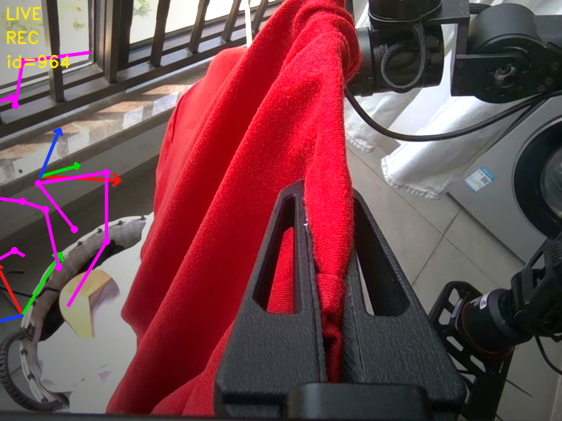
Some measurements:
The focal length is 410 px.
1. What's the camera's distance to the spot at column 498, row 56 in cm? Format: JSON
{"result_cm": 32.7}
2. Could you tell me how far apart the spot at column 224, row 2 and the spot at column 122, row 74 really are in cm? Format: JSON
{"result_cm": 37.4}
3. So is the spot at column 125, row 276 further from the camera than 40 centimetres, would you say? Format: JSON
{"result": true}
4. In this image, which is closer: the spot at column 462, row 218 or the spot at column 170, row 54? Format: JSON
{"result": "spot at column 170, row 54"}
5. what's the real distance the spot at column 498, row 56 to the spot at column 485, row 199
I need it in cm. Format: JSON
{"result_cm": 129.2}
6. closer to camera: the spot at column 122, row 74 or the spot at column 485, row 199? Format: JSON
{"result": "spot at column 122, row 74"}
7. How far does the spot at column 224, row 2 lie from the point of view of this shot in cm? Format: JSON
{"result_cm": 112.3}
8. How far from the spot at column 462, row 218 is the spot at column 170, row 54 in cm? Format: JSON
{"result_cm": 122.3}
